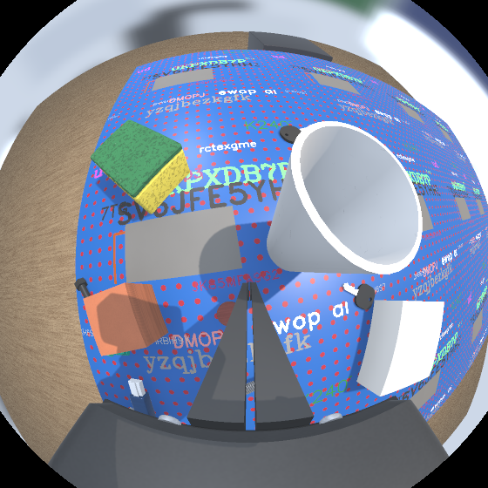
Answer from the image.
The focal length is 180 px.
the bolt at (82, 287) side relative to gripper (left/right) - left
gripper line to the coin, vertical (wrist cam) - 0.8 inches down
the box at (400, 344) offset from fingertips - 5.0 inches right, 1.7 inches down and 2.0 inches back
